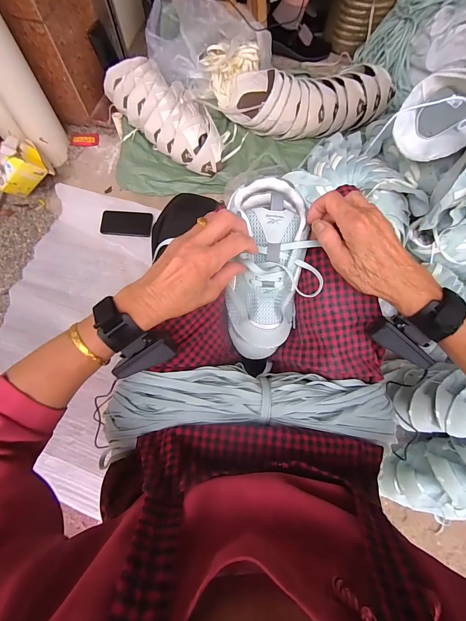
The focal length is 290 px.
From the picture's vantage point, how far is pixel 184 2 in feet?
2.636

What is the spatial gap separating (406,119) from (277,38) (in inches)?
24.88

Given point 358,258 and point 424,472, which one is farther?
point 424,472

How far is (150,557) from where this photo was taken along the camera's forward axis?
19.4 centimetres

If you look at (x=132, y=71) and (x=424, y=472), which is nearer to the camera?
(x=424, y=472)

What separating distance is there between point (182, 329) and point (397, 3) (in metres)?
1.249

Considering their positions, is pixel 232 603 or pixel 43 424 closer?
pixel 232 603

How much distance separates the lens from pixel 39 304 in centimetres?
83.8

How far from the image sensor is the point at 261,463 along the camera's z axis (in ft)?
1.000

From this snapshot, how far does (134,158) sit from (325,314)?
0.797 meters

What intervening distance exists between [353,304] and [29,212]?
1035 mm

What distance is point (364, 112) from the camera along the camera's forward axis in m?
0.835

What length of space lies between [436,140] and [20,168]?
3.570ft

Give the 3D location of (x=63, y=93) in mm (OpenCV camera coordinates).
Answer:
(-505, -647, 863)

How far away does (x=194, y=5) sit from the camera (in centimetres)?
81.0

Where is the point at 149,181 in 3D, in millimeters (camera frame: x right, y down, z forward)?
(-252, -390, 872)

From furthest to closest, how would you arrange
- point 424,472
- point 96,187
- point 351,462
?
1. point 96,187
2. point 424,472
3. point 351,462

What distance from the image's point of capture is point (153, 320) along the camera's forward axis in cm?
30.1

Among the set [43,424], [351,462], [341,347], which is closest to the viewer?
[43,424]

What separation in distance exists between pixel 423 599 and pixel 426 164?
0.788 m

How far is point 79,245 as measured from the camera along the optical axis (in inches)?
34.61

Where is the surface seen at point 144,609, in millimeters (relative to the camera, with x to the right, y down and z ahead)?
(-51, 172, 167)

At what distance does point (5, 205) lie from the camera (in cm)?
92.6
